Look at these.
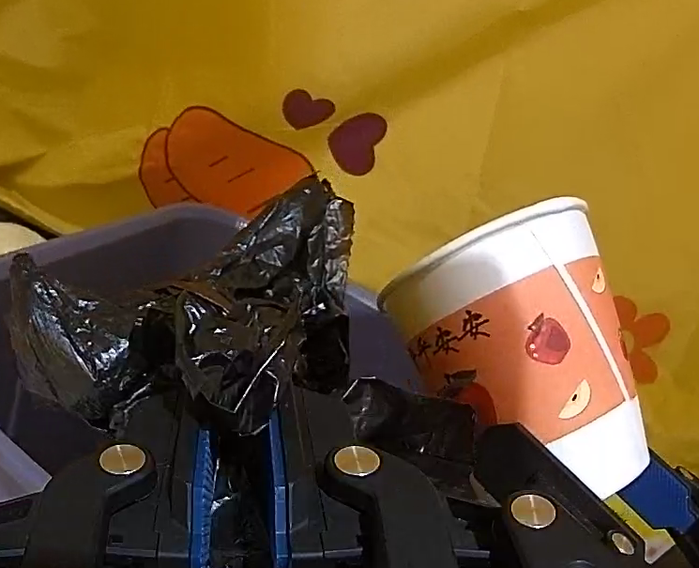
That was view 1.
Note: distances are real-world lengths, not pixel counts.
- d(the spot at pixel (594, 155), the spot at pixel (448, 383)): 274 mm
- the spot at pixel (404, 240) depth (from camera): 432 mm
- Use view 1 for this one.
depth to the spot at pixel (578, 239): 148 mm
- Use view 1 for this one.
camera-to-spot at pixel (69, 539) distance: 60 mm
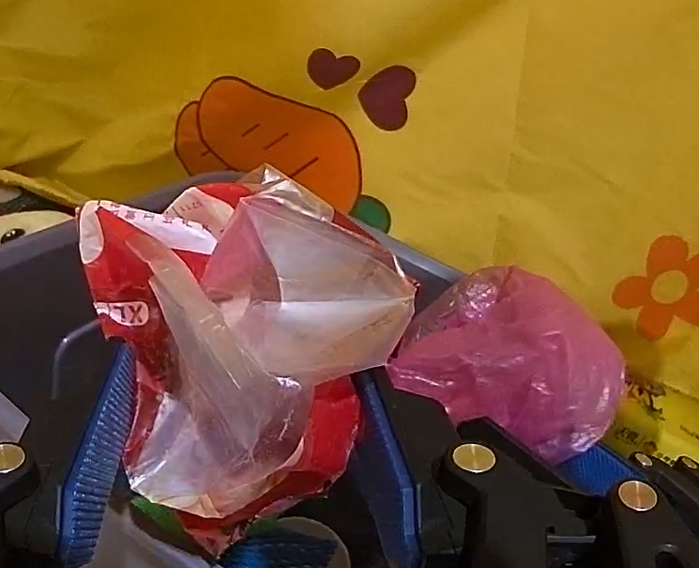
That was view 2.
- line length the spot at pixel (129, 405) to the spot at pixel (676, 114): 359 mm
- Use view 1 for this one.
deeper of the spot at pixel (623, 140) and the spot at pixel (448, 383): the spot at pixel (623, 140)
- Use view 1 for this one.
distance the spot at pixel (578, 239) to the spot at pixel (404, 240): 285 mm
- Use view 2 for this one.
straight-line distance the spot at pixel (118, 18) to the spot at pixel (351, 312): 431 mm
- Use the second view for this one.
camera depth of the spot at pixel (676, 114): 316 mm
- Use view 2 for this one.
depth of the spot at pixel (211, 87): 397 mm
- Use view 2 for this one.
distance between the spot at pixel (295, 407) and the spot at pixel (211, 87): 361 mm
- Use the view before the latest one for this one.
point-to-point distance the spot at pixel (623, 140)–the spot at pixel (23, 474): 377 mm
